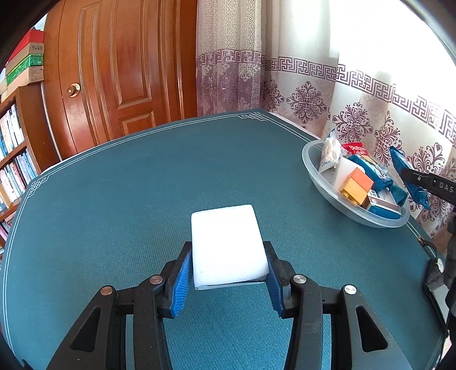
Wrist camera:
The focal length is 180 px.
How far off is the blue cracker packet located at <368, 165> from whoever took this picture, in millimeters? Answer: approx. 205 millimeters
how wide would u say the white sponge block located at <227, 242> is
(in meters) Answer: approx. 0.044 meters
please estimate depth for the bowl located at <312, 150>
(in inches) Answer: approx. 11.2 inches
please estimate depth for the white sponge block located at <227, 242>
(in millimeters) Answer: approx. 108 millimeters
